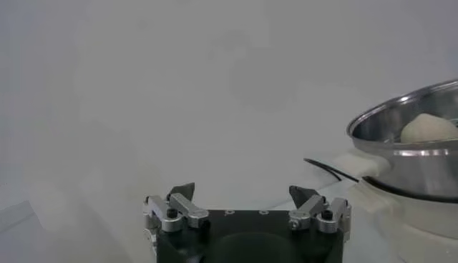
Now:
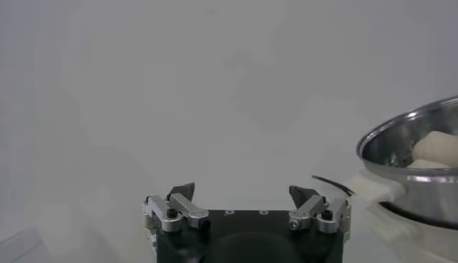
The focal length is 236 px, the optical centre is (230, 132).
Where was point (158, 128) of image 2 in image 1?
[153, 105]
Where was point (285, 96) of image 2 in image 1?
[281, 79]
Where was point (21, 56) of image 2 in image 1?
[13, 25]
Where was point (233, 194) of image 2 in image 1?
[226, 174]
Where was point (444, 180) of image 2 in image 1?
[428, 153]
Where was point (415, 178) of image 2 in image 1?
[401, 152]
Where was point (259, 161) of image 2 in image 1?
[252, 143]
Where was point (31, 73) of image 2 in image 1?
[23, 44]
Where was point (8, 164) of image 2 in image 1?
[0, 135]
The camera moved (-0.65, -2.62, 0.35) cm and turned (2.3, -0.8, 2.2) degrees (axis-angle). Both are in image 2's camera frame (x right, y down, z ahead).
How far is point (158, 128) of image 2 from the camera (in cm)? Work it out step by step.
In image 1: (153, 105)
Lens distortion: small
With the camera's turn undone = (153, 105) rotated by (-2.3, 0.8, -2.2) degrees = (156, 118)
Disparity in y = 118 - 128 = -10 px
Pixels from centre = 118 - 132 = -14 px
Depth = (focal length * move down - pixels from centre * move ahead) / disparity = (236 * (-2.62) - (-14) * 0.35) / (-10) = (-618.32 - (-4.9)) / (-10) = -613.42 / (-10) = 61.3 cm
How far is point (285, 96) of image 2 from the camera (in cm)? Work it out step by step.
In image 1: (281, 79)
Lens distortion: small
With the camera's turn undone = (281, 79) rotated by (-2.3, 0.8, -2.2) degrees = (282, 87)
Disparity in y = 87 - 96 = -9 px, too small to triangulate
Depth ~ 63.2 cm
